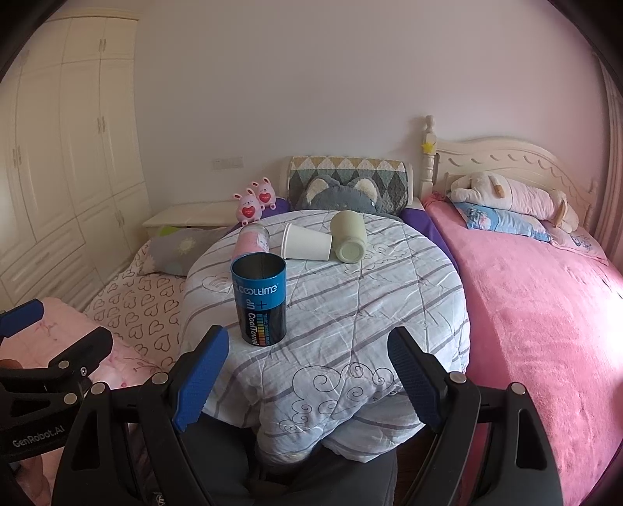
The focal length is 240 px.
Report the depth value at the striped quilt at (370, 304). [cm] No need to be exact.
It's 36 cm away.

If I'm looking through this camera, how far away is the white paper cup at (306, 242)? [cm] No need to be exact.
About 45 cm.

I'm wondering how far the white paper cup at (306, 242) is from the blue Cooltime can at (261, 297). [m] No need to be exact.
My estimate is 0.22 m.

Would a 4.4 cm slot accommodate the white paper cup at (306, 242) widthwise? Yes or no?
No.

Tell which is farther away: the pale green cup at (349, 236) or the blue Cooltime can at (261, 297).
The pale green cup, it's more distant.

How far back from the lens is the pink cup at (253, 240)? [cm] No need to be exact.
About 43 cm.

